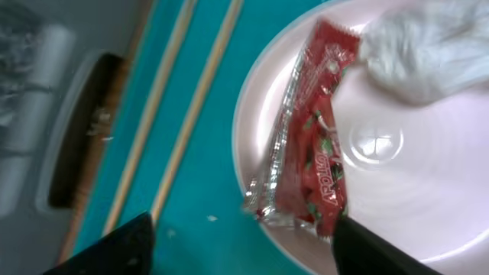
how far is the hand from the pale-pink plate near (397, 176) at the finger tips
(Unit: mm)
Around 118 mm to the pale-pink plate near (397, 176).
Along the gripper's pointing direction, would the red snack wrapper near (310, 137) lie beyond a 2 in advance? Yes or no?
Yes.
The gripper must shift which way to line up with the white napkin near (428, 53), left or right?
Looks like right.
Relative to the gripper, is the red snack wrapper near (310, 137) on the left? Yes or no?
No.
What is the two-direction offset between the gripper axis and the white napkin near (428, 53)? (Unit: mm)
You'd move 93 mm right and 58 mm up.
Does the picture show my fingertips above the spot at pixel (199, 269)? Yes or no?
Yes.
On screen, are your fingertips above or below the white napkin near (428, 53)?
The fingertips appear below the white napkin near (428, 53) in the 2D image.
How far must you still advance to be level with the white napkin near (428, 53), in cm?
Still 5.8 cm.
